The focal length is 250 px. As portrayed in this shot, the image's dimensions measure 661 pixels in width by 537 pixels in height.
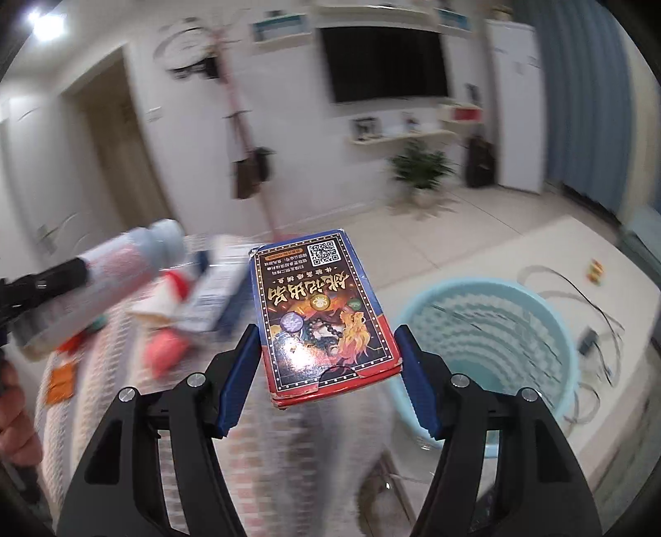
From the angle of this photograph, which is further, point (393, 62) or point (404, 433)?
point (393, 62)

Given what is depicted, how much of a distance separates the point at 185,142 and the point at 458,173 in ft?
7.589

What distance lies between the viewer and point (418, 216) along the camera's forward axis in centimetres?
183.1

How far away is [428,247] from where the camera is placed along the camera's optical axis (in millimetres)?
1507

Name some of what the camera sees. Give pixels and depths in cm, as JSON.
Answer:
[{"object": "low white table", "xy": [538, 255], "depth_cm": 69.4}, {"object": "light blue basket", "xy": [490, 330], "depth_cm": 37.1}]

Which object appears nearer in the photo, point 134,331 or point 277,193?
point 134,331

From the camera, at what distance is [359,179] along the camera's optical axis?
190.2 cm

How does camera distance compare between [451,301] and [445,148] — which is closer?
[451,301]

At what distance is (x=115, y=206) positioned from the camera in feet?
5.878

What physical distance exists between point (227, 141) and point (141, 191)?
2.010 m

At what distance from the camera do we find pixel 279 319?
0.377 ft

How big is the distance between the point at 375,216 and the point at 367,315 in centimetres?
190.6

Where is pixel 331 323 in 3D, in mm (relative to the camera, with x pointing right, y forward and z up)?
(0, 114, -25)

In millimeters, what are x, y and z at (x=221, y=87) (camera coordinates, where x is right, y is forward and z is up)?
(-726, 1263, 1205)

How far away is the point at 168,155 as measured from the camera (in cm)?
141.4

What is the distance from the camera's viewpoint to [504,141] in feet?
5.552

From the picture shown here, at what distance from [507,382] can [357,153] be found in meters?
1.803

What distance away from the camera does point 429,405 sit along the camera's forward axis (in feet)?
0.229
